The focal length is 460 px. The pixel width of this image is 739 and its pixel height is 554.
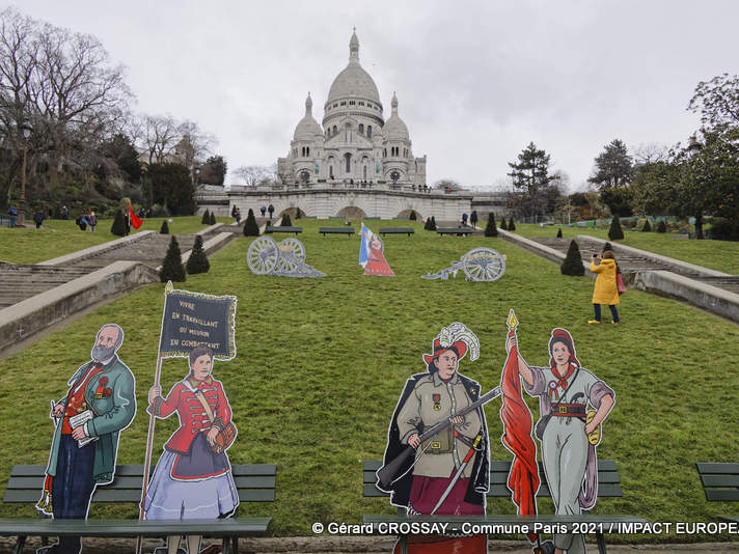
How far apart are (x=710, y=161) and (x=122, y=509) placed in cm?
2942

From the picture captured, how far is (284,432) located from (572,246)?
14.2 meters

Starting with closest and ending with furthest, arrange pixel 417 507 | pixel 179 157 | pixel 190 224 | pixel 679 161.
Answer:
pixel 417 507, pixel 679 161, pixel 190 224, pixel 179 157

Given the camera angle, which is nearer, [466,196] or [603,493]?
[603,493]

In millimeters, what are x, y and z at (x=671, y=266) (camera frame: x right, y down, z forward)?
(11448, -417, 17709)

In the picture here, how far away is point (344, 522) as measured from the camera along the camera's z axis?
15.0ft

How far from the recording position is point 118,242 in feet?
69.5

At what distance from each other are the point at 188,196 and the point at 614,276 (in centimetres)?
4259

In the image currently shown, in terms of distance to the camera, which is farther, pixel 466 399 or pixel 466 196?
pixel 466 196

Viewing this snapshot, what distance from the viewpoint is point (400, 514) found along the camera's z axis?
13.2 ft

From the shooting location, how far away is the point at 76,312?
11.1 m

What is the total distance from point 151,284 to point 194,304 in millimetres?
11458

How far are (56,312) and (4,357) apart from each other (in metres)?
2.18

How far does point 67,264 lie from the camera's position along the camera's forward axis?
15836 mm

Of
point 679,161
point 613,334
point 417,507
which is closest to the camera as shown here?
point 417,507

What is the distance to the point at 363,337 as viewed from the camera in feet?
31.7

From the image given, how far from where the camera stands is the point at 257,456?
5454mm

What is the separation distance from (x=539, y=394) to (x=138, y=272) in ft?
43.5

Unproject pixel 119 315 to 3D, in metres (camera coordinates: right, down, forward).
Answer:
(-5.89, 0.92, 10.86)

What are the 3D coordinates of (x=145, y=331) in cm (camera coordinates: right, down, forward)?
(-479, 116, 984)

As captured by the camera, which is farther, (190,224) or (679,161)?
(190,224)

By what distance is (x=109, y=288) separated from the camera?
12708mm

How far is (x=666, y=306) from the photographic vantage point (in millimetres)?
12340
